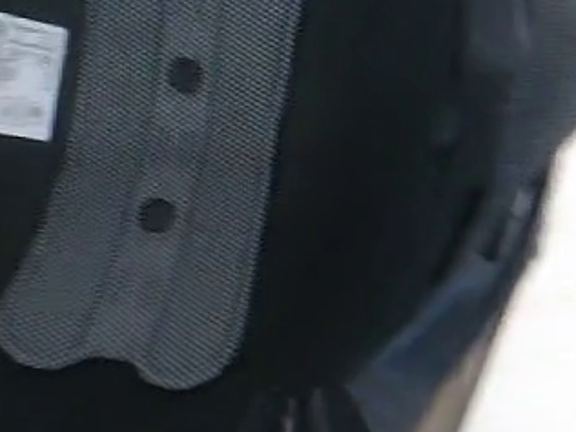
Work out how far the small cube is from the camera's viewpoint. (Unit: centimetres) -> can't see any small cube
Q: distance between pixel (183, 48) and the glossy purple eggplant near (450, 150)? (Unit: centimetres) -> can't see any glossy purple eggplant
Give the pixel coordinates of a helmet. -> (163, 183)
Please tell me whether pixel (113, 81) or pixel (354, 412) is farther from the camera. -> pixel (113, 81)
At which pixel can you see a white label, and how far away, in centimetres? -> (11, 75), 30.6 cm
